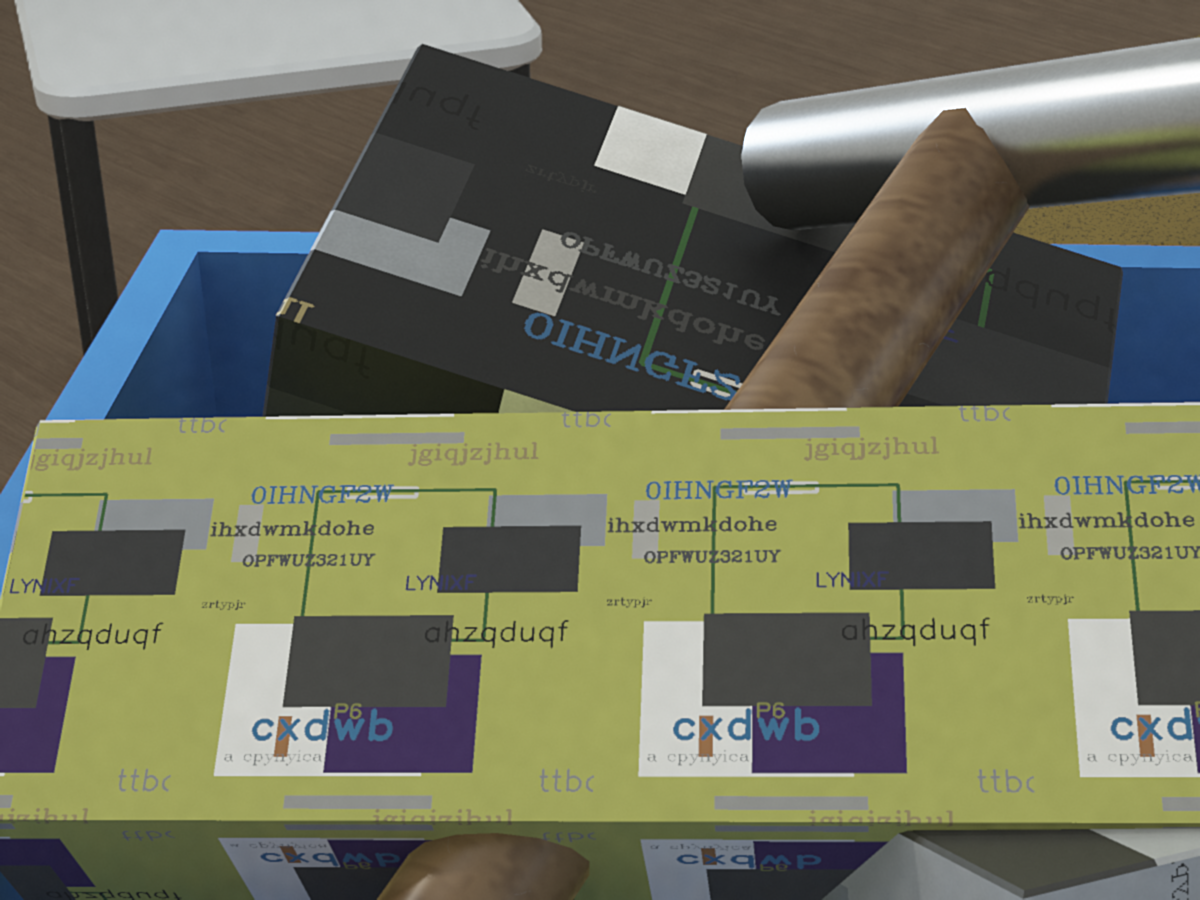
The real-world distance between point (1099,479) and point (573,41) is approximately 300.9cm.
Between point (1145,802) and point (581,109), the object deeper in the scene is point (581,109).
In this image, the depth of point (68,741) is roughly 35.1cm.
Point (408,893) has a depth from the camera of 33.8cm.
